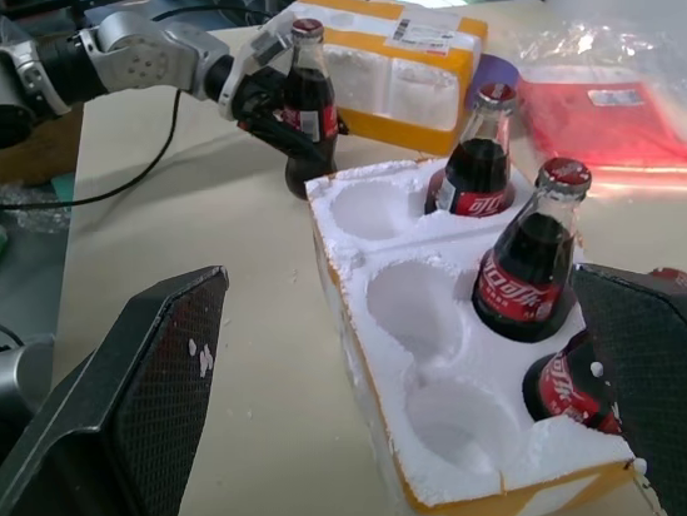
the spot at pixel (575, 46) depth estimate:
67 cm.
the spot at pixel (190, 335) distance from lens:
8 cm.
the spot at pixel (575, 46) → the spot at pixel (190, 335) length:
74 cm.
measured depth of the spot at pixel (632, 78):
64 cm.
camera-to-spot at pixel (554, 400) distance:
27 cm.
